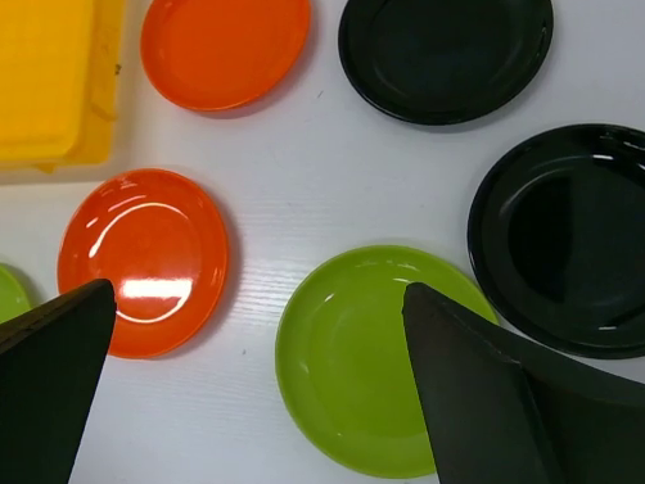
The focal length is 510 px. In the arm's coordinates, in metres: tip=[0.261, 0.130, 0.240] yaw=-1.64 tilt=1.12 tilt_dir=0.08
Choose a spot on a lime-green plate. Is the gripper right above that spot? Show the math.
Lime-green plate: at (343, 361)
Spot straight below the gripper: (363, 323)
Gap right in the image ≈ -0.015 m
Gap up in the image ≈ -0.026 m
Image right, in the arm's axes = (cos(yaw), sin(yaw)) = (cos(-1.64), sin(-1.64)) = (-0.069, -0.998)
Image up, in the arm's axes = (-sin(yaw), cos(yaw)) = (0.998, -0.069)
Move = gap right * image right + gap up * image up = -0.015 * (-0.069, -0.998) + (-0.026) * (0.998, -0.069) = (-0.025, 0.017) m
Goal = tip + move = (0.261, 0.130) + (-0.025, 0.017) = (0.236, 0.147) m
Length of the move = sqrt((-0.025)^2 + 0.017^2) = 0.030 m
Lined up (within 0.02 m)? 0.030 >= 0.02, so no
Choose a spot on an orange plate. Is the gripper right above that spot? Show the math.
Orange plate: at (149, 233)
Spot straight below the gripper: (363, 323)
Gap right in the image ≈ -0.172 m
Gap up in the image ≈ 0.074 m
Image right, in the arm's axes = (cos(yaw), sin(yaw)) = (cos(-1.64), sin(-1.64)) = (-0.069, -0.998)
Image up, in the arm's axes = (-sin(yaw), cos(yaw)) = (0.998, -0.069)
Move = gap right * image right + gap up * image up = -0.172 * (-0.069, -0.998) + 0.074 * (0.998, -0.069) = (0.086, 0.167) m
Goal = tip + move = (0.261, 0.130) + (0.086, 0.167) = (0.347, 0.297) m
Length of the move = sqrt(0.086^2 + 0.167^2) = 0.188 m
Lined up (within 0.02 m)? 0.188 >= 0.02, so no
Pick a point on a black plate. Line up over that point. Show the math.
Black plate: at (446, 30)
Spot straight below the gripper: (363, 323)
Gap right in the image ≈ 0.070 m
Gap up in the image ≈ 0.216 m
Image right, in the arm's axes = (cos(yaw), sin(yaw)) = (cos(-1.64), sin(-1.64)) = (-0.069, -0.998)
Image up, in the arm's axes = (-sin(yaw), cos(yaw)) = (0.998, -0.069)
Move = gap right * image right + gap up * image up = 0.070 * (-0.069, -0.998) + 0.216 * (0.998, -0.069) = (0.211, -0.085) m
Goal = tip + move = (0.261, 0.130) + (0.211, -0.085) = (0.472, 0.045) m
Length of the move = sqrt(0.211^2 + (-0.085)^2) = 0.227 m
Lined up before moving (within 0.02 m)? 0.227 >= 0.02, so no
